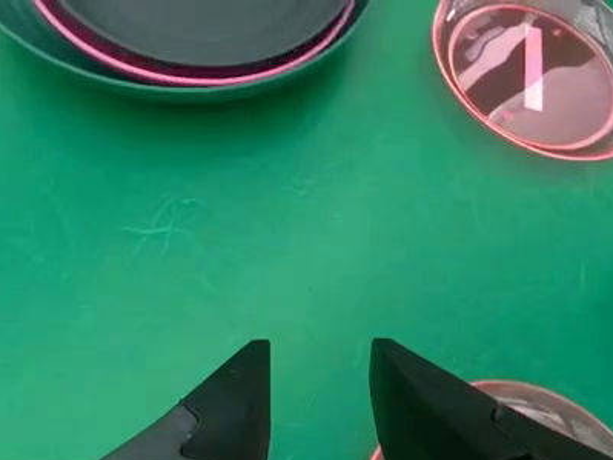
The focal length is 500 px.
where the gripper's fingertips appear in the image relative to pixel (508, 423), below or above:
above
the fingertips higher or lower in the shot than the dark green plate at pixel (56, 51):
lower
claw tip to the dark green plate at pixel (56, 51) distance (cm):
23
